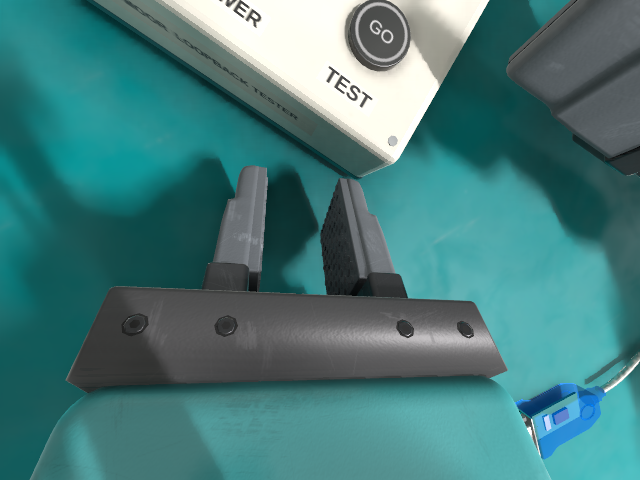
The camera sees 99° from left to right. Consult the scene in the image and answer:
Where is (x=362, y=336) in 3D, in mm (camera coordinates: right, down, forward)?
(10, 23, 65)

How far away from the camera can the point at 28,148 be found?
0.127 metres

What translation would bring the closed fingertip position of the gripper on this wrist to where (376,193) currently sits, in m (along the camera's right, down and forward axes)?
(0.045, -0.011, 0.033)

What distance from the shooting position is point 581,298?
0.664 feet

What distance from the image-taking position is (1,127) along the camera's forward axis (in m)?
0.124

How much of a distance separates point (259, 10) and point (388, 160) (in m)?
0.070

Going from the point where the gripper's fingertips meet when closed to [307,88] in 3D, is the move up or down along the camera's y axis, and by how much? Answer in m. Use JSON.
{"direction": "up", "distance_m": 0.039}

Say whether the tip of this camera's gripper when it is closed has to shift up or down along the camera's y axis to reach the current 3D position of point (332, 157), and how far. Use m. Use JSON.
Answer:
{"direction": "up", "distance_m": 0.026}

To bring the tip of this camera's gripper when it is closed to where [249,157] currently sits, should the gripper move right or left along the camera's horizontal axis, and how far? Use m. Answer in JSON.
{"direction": "left", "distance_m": 0.027}

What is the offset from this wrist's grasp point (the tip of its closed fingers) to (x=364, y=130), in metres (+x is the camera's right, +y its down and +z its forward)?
(0.028, -0.026, -0.024)

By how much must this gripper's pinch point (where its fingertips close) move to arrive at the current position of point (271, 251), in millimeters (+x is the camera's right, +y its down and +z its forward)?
(-16, 23, 23)

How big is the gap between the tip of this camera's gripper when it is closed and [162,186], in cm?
7.1

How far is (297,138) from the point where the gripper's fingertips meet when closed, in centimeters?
3.7

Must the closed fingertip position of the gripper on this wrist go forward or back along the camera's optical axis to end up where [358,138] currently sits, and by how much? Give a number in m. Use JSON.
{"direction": "back", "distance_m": 0.023}

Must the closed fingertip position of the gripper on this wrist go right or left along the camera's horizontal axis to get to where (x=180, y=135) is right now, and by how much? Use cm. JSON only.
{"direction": "left", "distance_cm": 6.0}

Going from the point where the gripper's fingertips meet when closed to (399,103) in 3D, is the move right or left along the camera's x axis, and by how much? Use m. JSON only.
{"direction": "right", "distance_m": 0.042}

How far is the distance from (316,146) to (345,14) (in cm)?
5.3

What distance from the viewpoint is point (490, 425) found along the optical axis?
0.058 metres

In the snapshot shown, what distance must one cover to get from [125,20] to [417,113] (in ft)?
0.435

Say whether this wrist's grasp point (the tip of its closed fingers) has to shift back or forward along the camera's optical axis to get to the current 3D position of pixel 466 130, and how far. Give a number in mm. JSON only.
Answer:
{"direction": "forward", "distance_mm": 43}
